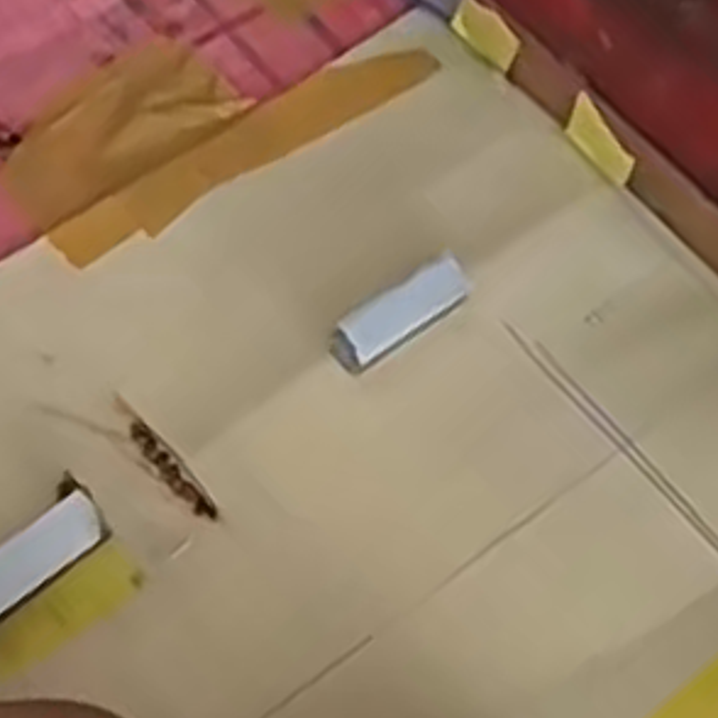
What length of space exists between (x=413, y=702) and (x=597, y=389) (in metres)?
0.091

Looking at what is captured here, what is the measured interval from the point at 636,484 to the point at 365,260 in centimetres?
8.2

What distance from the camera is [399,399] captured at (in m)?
0.332

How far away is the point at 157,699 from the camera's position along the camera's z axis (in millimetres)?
288

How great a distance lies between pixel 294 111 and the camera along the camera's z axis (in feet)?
1.218

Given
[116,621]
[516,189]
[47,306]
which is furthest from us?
[516,189]

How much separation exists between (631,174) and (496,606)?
11.7 centimetres

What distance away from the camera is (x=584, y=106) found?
37.0cm

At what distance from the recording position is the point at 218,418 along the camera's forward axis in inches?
12.54

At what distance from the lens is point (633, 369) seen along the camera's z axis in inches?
13.84

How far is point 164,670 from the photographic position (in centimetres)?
29.1

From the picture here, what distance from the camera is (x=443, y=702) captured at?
302 mm

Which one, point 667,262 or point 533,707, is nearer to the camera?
point 533,707

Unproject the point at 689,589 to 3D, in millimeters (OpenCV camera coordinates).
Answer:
(74, 52, 327)

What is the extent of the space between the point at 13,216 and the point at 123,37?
0.067 m

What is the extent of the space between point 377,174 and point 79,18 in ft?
0.295

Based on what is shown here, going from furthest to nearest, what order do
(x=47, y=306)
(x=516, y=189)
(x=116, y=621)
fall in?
(x=516, y=189), (x=47, y=306), (x=116, y=621)

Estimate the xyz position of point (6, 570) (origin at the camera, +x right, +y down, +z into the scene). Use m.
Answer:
(-0.073, 0.044, 0.287)

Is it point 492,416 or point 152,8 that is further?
point 152,8

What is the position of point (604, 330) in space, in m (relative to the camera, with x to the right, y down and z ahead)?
(0.058, -0.006, 0.355)

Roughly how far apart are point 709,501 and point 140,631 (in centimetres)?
13.5

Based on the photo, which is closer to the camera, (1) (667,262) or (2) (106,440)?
(2) (106,440)

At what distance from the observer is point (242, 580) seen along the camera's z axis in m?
0.304
